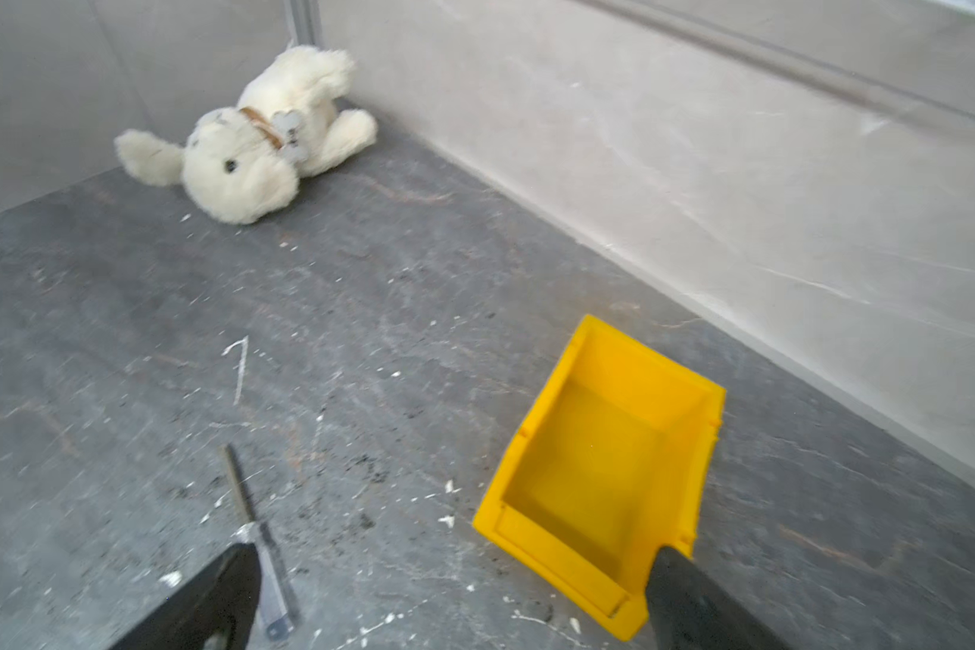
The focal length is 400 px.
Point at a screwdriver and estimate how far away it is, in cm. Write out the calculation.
Location: (271, 612)
Edge pixels: (225, 445), (282, 640)
Size in pixels = sqrt((282 - 225)^2 + (640 - 445)^2) = 203 px
Physical size ≈ 14.4 cm
Depth = focal length * physical size / size in pixels = 400 * 14.4 / 203 = 28.4 cm
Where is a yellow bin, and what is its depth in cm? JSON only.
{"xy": [592, 495], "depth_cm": 33.6}
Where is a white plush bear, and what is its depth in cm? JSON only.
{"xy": [271, 140], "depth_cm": 44.2}
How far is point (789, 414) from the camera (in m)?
0.405
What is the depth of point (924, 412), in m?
0.390
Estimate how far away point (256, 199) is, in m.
0.445
